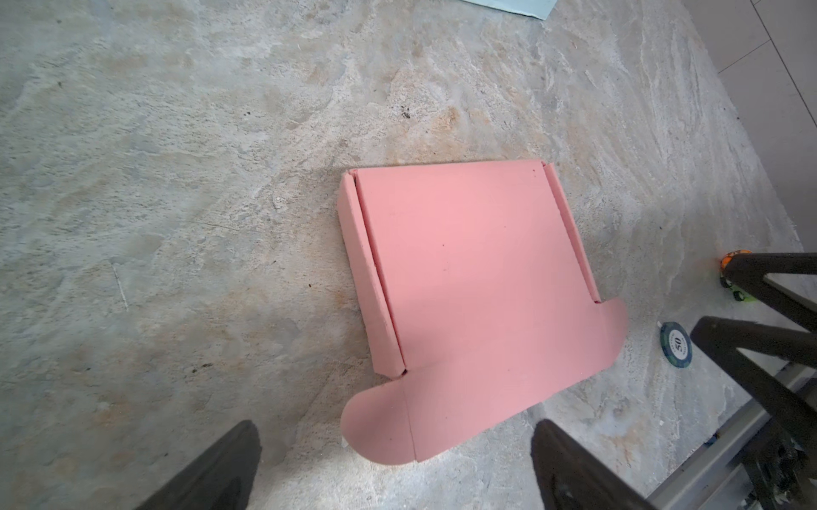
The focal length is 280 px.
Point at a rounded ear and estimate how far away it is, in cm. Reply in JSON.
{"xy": [375, 427], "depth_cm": 12.8}
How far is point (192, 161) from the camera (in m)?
0.167
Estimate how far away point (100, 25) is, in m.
0.167
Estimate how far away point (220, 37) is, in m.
0.190
